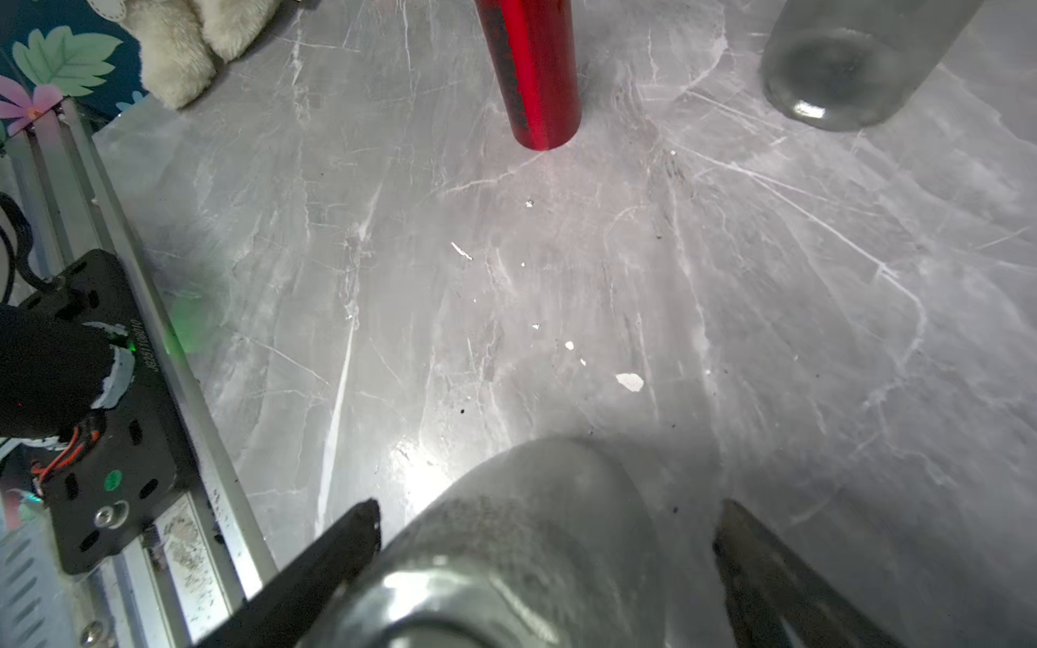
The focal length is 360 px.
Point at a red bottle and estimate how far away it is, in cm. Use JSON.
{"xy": [527, 28], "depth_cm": 18.1}
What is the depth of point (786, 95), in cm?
21.7
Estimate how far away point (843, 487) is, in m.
0.16
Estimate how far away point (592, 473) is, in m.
0.17
